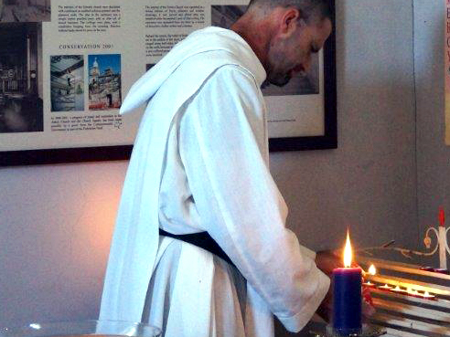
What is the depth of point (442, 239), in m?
3.04
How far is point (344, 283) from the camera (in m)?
2.18
